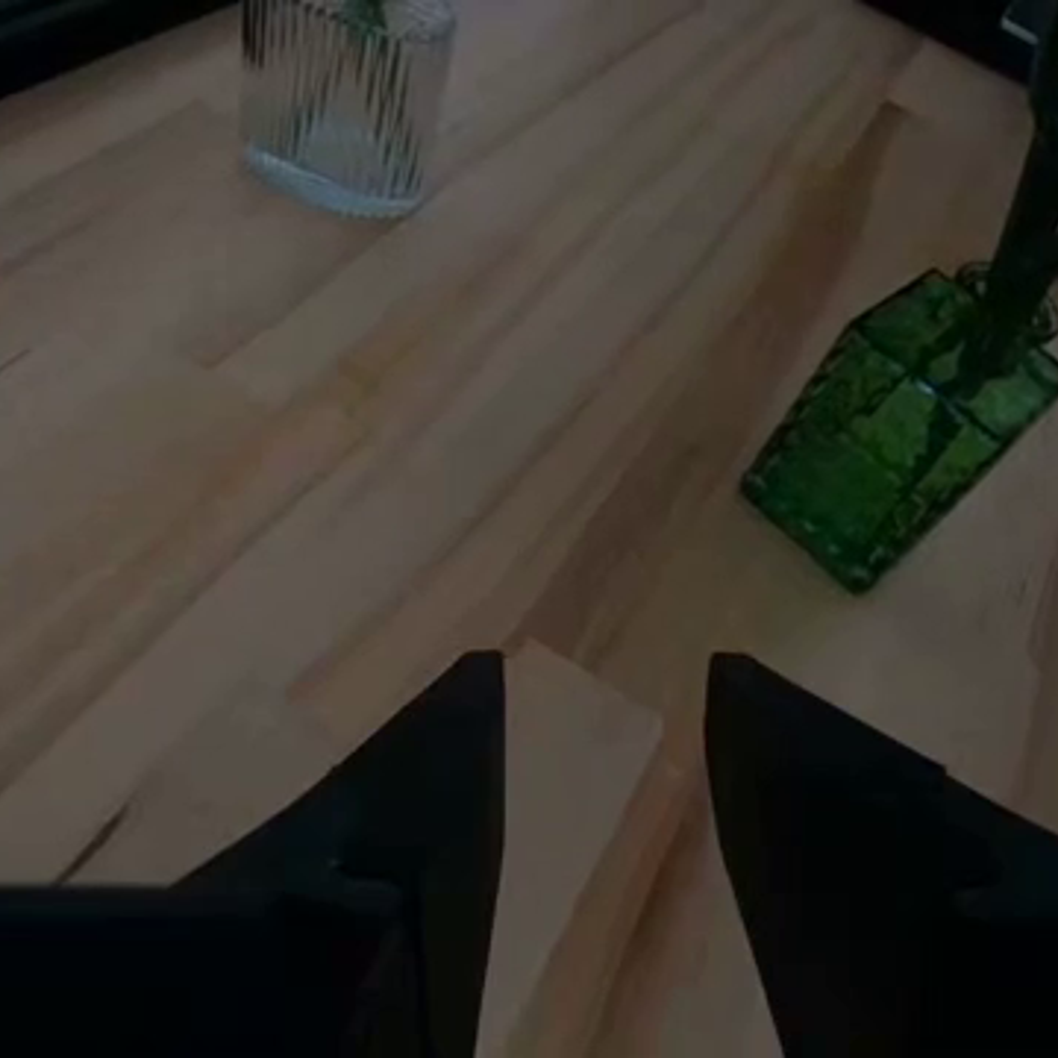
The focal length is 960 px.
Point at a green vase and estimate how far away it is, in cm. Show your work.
Position in the image: (889, 439)
Edge pixels: (838, 341), (977, 480)
Span in the image = √((977 − 838)² + (480 − 341)²) = 197 px
Real span ≈ 5.2 cm
Depth = focal length × real span ÷ span in the image = 960 × 5.2 ÷ 197 = 25.3 cm
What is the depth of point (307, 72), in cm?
30.4
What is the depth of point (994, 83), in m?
0.569
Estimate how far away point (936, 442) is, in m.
0.253
